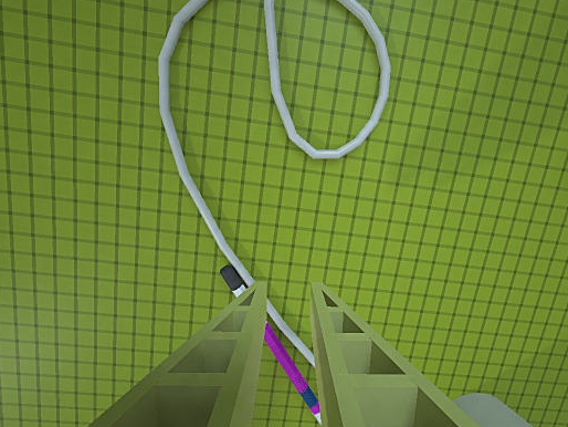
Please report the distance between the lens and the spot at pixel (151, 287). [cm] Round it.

Looking through the camera, the spot at pixel (151, 287) is about 17 cm away.

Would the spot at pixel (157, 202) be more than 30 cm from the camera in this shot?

nope

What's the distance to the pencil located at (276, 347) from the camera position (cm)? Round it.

The camera sees the pencil located at (276, 347) at a depth of 17 cm.

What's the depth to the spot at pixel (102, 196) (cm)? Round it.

Along the camera's viewing axis, the spot at pixel (102, 196) is 16 cm out.

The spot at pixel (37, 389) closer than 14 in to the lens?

yep

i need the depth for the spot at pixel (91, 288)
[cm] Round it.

The camera is separated from the spot at pixel (91, 288) by 17 cm.

